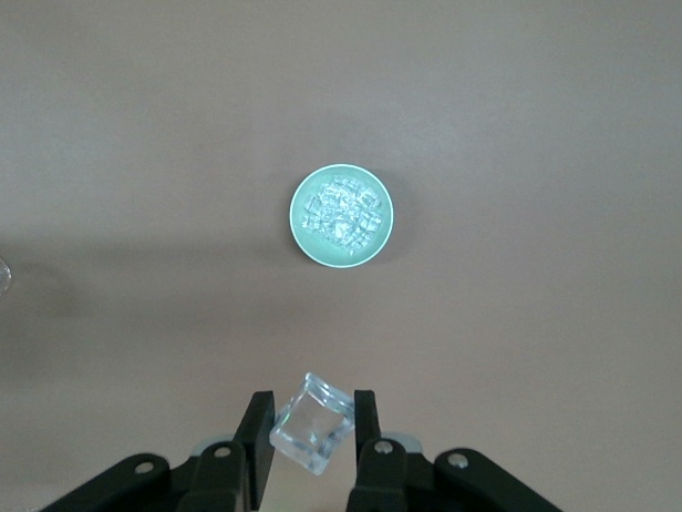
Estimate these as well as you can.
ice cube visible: yes
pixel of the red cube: not found
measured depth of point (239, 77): 57 cm
